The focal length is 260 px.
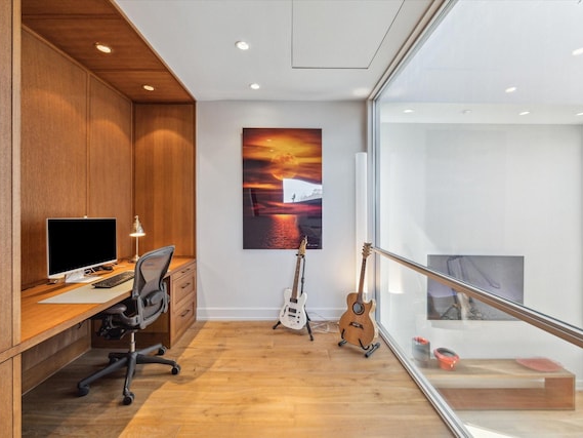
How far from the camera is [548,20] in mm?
1119

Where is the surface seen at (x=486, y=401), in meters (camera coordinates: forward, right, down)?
(1.63, 1.17, 1.10)

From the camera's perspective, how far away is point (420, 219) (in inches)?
88.2

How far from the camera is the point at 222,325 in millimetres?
2927

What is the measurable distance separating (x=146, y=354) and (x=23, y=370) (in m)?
0.76

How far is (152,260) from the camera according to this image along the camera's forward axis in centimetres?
183

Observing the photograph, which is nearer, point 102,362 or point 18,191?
point 18,191

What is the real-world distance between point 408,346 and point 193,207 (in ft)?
8.52

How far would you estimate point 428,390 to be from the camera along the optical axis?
6.14 feet

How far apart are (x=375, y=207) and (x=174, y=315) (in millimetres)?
2368

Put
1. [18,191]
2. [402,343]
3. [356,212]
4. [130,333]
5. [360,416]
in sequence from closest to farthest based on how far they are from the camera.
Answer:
[18,191] → [360,416] → [130,333] → [402,343] → [356,212]

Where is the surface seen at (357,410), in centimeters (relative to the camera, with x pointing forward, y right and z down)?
(172, 42, 124)

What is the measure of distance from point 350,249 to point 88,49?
3.05m

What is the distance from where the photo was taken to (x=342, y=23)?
1.85m

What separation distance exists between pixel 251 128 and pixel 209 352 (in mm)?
2377

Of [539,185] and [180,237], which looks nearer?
[539,185]

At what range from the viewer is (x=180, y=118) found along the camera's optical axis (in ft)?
9.89

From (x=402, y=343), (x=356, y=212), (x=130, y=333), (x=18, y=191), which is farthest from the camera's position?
(x=356, y=212)

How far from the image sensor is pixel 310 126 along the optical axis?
3.10 m

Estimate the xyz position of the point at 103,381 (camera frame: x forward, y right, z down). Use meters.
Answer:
(1.95, -1.42, 1.23)

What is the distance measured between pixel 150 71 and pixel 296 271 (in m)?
2.36

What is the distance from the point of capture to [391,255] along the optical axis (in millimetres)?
2380
